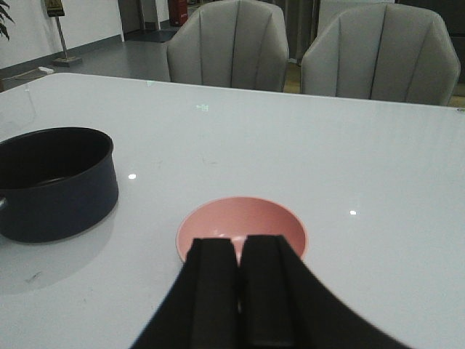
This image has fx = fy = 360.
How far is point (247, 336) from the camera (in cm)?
7.3
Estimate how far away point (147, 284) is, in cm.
38.6
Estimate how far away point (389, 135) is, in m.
0.70
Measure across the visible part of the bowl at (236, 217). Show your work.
Actual size ≈ 13.1 cm
Edge pixels: (179, 228), (304, 228)
Size in pixels = 304 − 179 = 125 px
